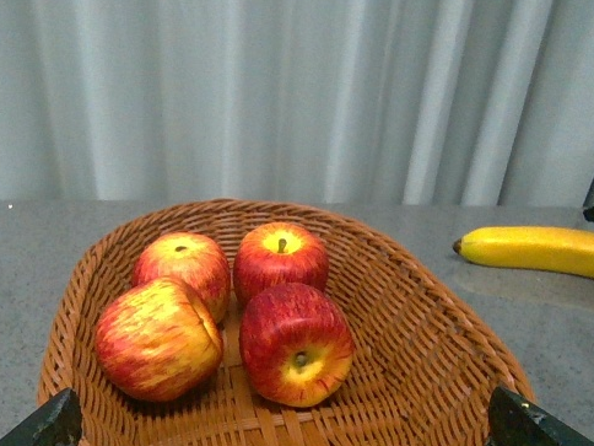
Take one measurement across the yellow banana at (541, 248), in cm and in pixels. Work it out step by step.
Physical size ~ 4.3 cm
Opposite edges: (538, 270), (545, 226)
Apparent size = sqrt((545 - 538)**2 + (270 - 226)**2) = 45 px
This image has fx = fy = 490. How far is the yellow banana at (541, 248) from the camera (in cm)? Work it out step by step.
Distance = focal length * physical size / apparent size = 490 * 4.3 / 45 = 46.8 cm
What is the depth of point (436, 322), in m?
0.298
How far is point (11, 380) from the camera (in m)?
0.324
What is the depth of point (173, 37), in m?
0.568
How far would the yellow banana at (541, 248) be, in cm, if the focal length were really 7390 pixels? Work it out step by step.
Distance = focal length * physical size / apparent size = 7390 * 4.3 / 45 = 706.2 cm
